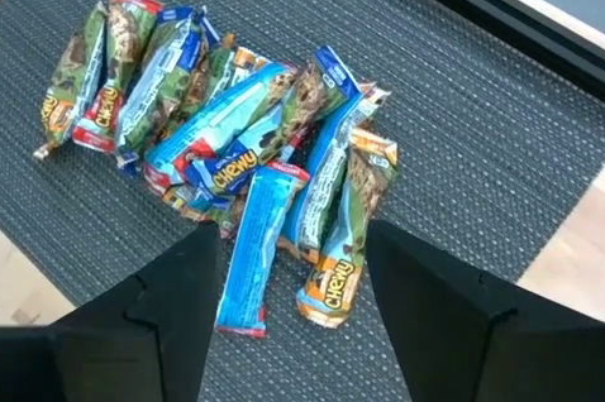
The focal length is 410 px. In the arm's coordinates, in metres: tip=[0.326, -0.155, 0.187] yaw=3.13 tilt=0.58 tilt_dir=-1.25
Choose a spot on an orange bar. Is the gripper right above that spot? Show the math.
Orange bar: pixel (336, 282)
Where the gripper would land: (331, 247)
Gap right in the picture ~ 0.002 m
Gap up in the picture ~ -0.023 m
Picture right, in the arm's axes = (cos(yaw), sin(yaw)) = (cos(3.13), sin(3.13)) = (-1.000, 0.012)
Picture up, in the arm's axes = (-sin(yaw), cos(yaw)) = (-0.012, -1.000)
Move = gap right * picture right + gap up * picture up = 0.002 * (-1.000, 0.012) + (-0.023) * (-0.012, -1.000) = (-0.002, 0.023) m
New position = tip + move = (0.326, -0.155) + (-0.002, 0.023) = (0.324, -0.132) m
Length of the move = sqrt((-0.002)**2 + 0.023**2) = 0.023 m
Lined up (within 0.02 m)? 0.023 >= 0.02, so no
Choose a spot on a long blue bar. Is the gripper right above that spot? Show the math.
Long blue bar: pixel (241, 125)
Where the gripper would land: (331, 247)
Gap right in the picture ~ -0.057 m
Gap up in the picture ~ 0.081 m
Picture right, in the arm's axes = (cos(yaw), sin(yaw)) = (cos(3.13), sin(3.13)) = (-1.000, 0.012)
Picture up, in the arm's axes = (-sin(yaw), cos(yaw)) = (-0.012, -1.000)
Move = gap right * picture right + gap up * picture up = -0.057 * (-1.000, 0.012) + 0.081 * (-0.012, -1.000) = (0.056, -0.082) m
New position = tip + move = (0.326, -0.155) + (0.056, -0.082) = (0.382, -0.237) m
Length of the move = sqrt(0.056**2 + (-0.082)**2) = 0.099 m
Lined up (within 0.02 m)? 0.099 >= 0.02, so no
